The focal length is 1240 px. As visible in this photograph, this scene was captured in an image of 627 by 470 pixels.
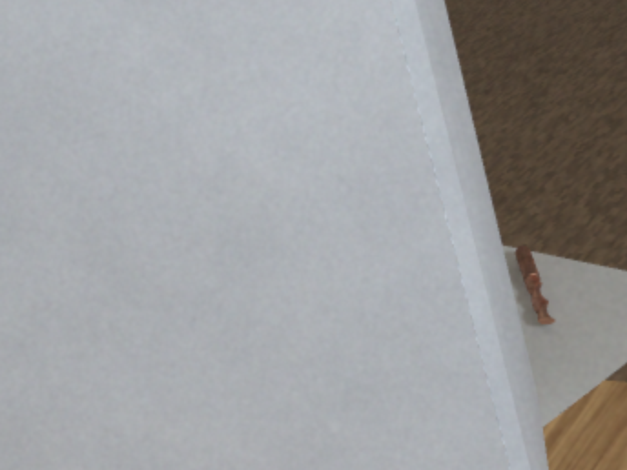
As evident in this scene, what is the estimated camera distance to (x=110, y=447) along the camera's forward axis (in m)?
0.44

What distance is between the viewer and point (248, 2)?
0.37 meters

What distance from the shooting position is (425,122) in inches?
15.21

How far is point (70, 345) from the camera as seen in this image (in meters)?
0.43

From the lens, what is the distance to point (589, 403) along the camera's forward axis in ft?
2.01

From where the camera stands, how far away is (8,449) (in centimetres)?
44.8

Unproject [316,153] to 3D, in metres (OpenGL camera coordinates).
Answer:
(0.001, 0.025, -0.390)

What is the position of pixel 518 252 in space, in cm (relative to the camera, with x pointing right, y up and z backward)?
(12.5, -1.1, -76.4)

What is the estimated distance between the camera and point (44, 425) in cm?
44.2

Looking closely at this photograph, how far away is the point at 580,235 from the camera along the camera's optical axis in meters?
2.73

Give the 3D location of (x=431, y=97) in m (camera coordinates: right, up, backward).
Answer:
(0.036, 0.042, -0.383)

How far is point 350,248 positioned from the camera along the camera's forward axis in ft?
1.32
